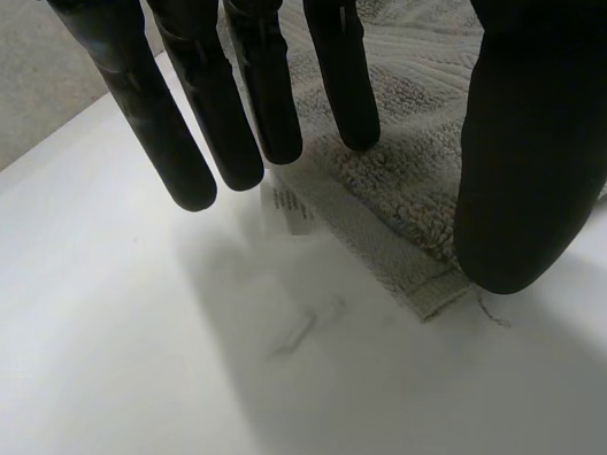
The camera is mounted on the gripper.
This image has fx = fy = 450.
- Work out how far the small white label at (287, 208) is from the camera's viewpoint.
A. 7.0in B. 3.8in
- A.
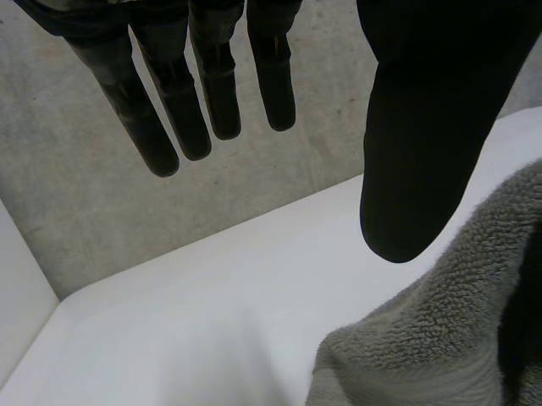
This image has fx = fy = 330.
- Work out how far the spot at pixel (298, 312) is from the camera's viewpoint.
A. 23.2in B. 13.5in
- B.
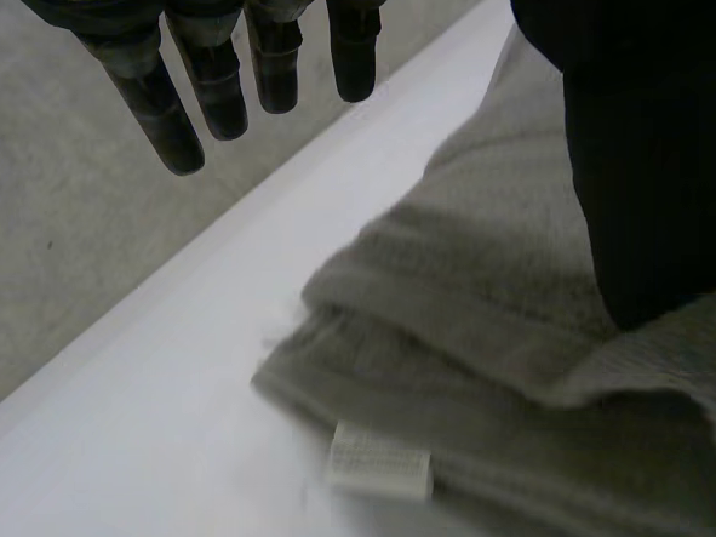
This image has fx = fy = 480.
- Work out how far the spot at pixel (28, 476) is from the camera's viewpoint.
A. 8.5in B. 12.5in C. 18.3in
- B.
